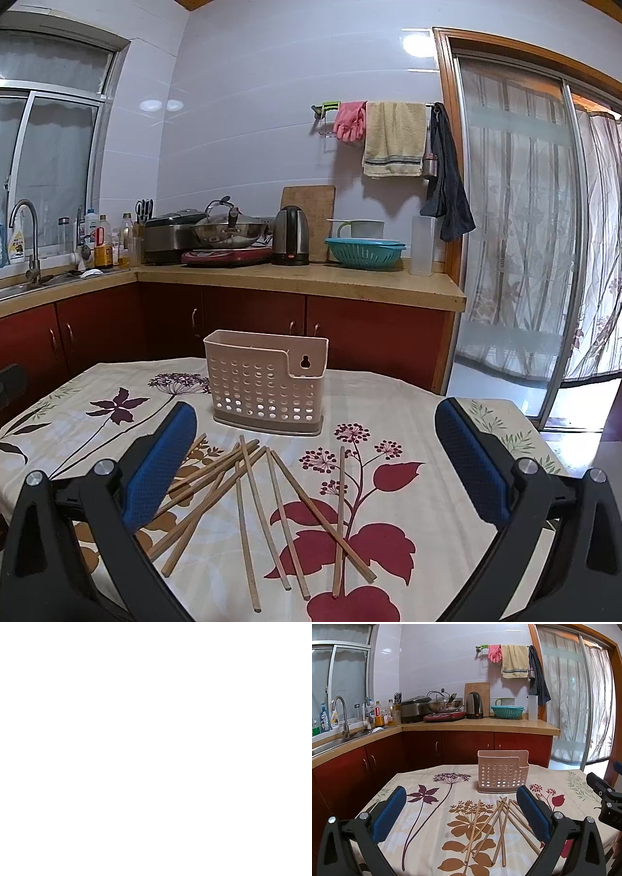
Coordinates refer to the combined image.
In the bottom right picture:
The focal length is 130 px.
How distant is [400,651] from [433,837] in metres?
2.112

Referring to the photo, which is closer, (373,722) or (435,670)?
(373,722)

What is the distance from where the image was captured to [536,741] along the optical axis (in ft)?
2.373

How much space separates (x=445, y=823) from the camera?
0.335 m

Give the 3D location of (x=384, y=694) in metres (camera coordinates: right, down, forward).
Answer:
(-1.002, -0.681, 1.304)

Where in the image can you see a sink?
(330, 745)

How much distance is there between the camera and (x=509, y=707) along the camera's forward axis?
96.1 cm

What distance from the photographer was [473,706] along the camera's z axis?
1043 mm

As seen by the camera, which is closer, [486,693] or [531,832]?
[531,832]

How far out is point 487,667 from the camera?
1152 mm

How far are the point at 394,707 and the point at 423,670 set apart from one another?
25.16 inches

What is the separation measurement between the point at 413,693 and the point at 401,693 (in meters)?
0.288

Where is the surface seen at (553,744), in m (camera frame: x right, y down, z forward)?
(1.079, -0.064, 1.395)

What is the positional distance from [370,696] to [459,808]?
62.01 inches

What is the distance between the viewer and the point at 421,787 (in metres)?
0.512

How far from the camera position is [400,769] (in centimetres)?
98.2

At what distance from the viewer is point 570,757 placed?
1.349 metres

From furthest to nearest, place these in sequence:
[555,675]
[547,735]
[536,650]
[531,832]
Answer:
[555,675]
[536,650]
[547,735]
[531,832]

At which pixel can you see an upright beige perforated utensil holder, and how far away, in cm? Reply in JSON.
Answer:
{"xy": [502, 773], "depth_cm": 43.5}

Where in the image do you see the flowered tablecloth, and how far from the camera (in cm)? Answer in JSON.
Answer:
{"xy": [423, 827], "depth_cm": 31.7}
